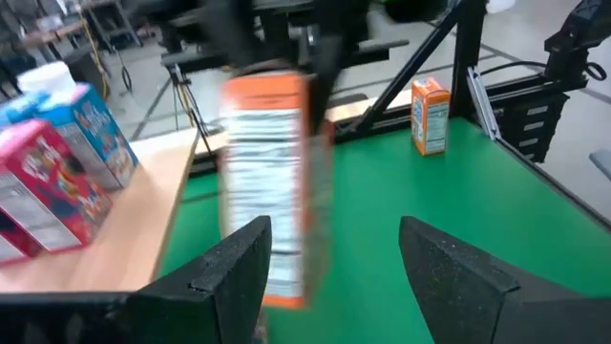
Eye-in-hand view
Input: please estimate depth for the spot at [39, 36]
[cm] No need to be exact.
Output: 342 centimetres
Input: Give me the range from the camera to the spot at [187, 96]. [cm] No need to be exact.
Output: 112 centimetres
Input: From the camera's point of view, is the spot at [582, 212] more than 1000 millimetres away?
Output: no
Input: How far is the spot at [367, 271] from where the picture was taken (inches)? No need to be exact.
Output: 16 inches
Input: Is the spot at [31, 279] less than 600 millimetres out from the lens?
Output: yes
